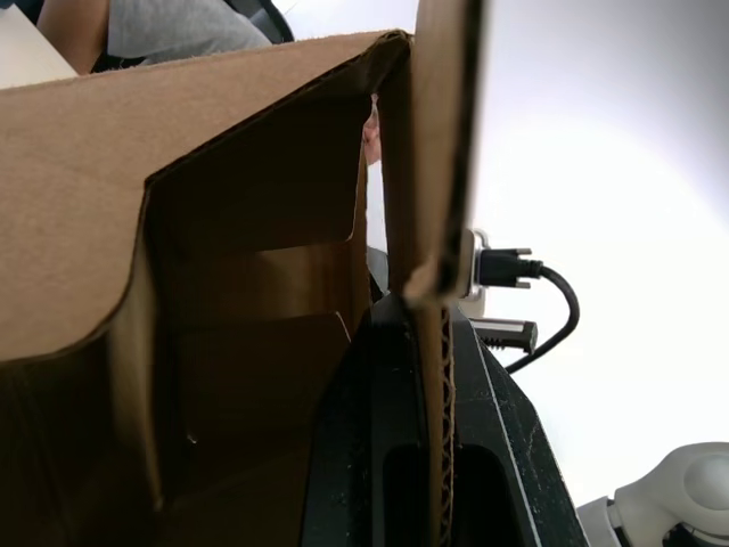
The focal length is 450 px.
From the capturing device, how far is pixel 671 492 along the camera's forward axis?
0.280m

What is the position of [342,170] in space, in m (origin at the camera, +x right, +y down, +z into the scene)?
(-0.005, -0.023, 0.100)

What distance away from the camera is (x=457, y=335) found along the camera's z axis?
0.074m

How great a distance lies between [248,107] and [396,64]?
0.97 inches

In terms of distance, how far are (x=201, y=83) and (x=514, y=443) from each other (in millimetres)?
62

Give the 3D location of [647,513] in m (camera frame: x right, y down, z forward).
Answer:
(0.185, 0.158, 0.289)

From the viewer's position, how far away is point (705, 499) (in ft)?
0.867

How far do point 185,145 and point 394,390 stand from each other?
0.043 meters

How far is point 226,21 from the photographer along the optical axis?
82.3cm

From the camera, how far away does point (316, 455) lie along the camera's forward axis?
60 mm

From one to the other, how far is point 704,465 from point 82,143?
0.358 meters

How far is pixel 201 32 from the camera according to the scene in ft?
2.651

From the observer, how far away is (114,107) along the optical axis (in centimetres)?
5.4

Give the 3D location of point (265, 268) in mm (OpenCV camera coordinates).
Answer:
(-33, -1, 150)

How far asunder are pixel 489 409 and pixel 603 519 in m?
0.319

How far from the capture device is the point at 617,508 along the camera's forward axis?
308 millimetres

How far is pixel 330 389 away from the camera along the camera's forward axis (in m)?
0.068
